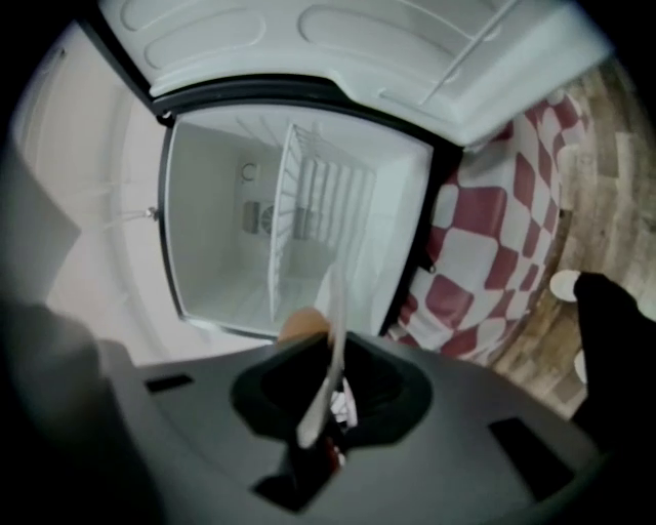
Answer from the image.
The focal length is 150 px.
Query: 40 cm: is the spot at (x=421, y=290) farther than that from the camera? Yes or no?
Result: no
Query: how far the spot at (x=207, y=315) from the spot at (x=351, y=173)
Result: 46.7 cm
Query: Please tell me the depth of the spot at (x=345, y=188) as seen from the camera.
Result: 38.3 cm
Query: Is the camera closer to the spot at (x=215, y=328) than to the spot at (x=248, y=296)? Yes or no?
Result: yes
Query: Camera distance of the spot at (x=351, y=173)?
Result: 36.9 cm
